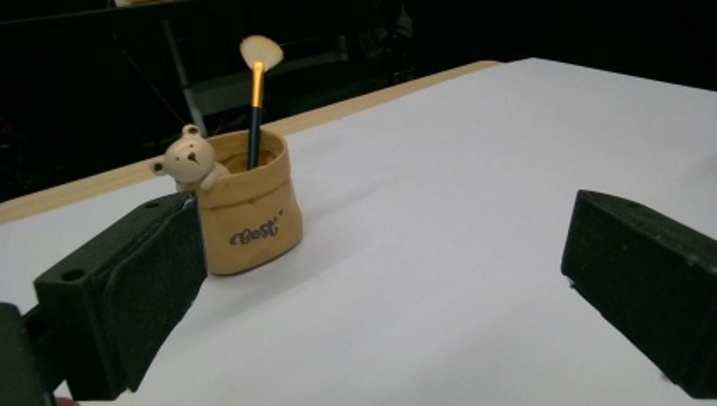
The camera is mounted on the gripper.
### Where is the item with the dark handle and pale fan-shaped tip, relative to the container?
Standing inside the container

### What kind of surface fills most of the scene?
It is a smooth white tabletop with a light wooden edge.

### How far apart, point to point, are the brush at (256, 93) and the spot at (110, 19) (metres)?
My estimate is 0.836 m.

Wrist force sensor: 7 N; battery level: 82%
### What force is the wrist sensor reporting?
The wrist sensor is reporting a force of 7 N.

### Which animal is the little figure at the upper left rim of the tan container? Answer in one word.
Bear

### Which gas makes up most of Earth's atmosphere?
Nitrogen

